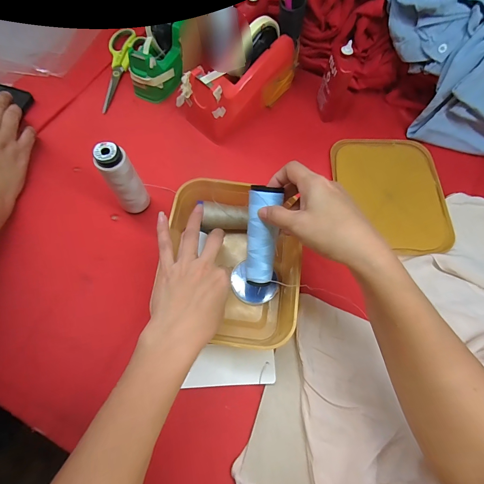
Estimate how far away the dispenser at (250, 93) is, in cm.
46.5
